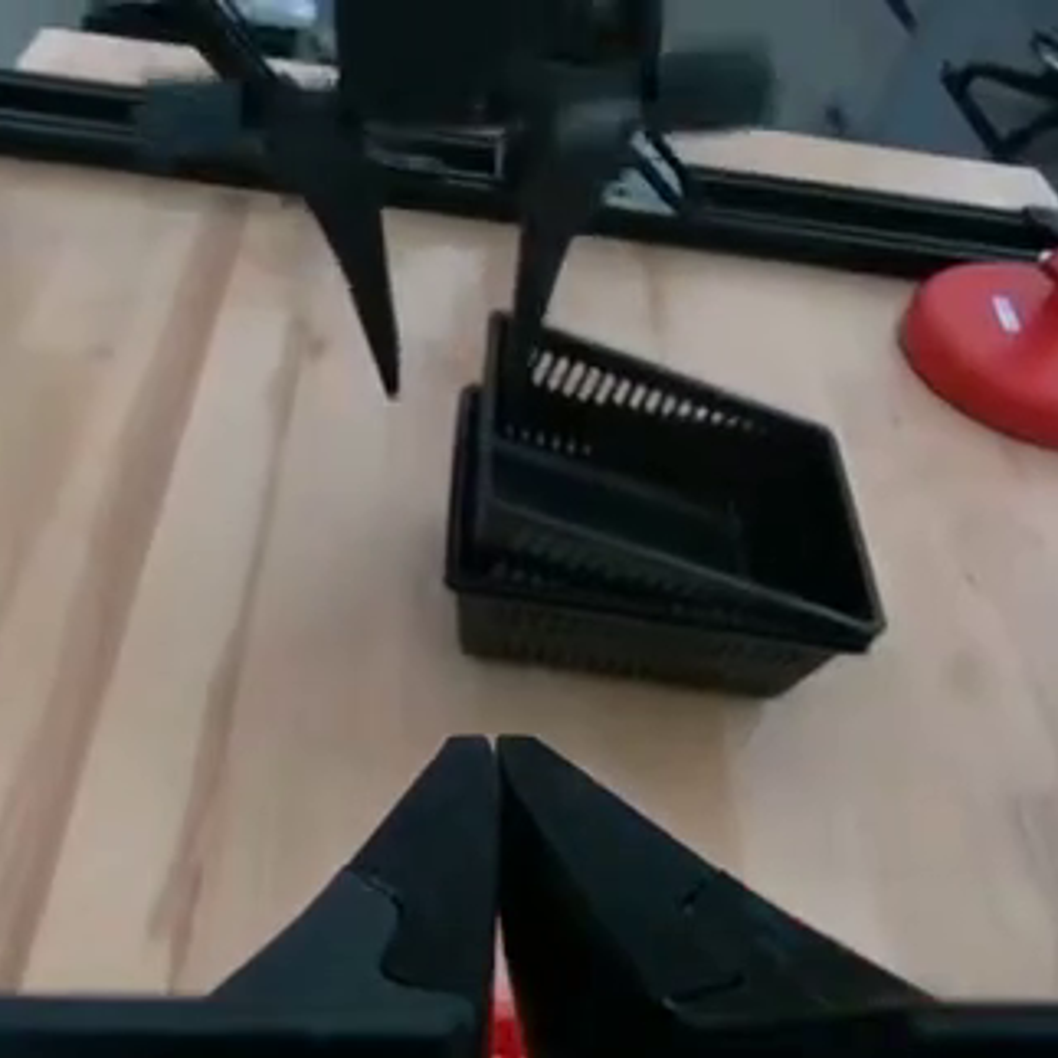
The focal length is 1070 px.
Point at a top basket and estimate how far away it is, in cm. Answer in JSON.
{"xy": [663, 489], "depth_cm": 45.3}
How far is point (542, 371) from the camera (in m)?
0.42
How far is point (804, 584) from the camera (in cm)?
40.9
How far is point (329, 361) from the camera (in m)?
0.53
